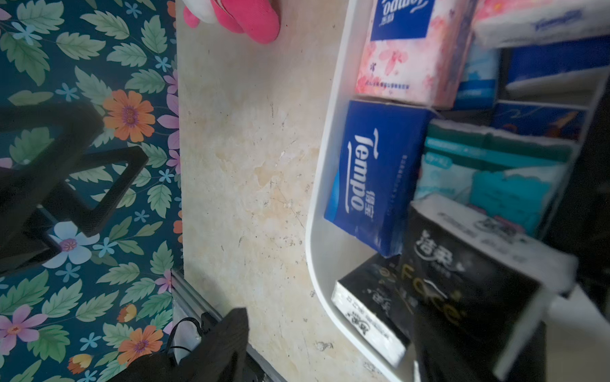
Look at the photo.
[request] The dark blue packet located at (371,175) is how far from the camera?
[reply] Close to 11.9 centimeters.
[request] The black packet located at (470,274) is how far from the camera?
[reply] Close to 6.9 centimeters.
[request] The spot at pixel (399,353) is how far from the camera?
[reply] Close to 10.8 centimeters.
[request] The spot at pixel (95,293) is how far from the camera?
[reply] Close to 53.2 centimeters.
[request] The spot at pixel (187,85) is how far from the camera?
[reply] Close to 46.5 centimeters.
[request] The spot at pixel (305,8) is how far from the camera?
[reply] Close to 22.9 centimeters.
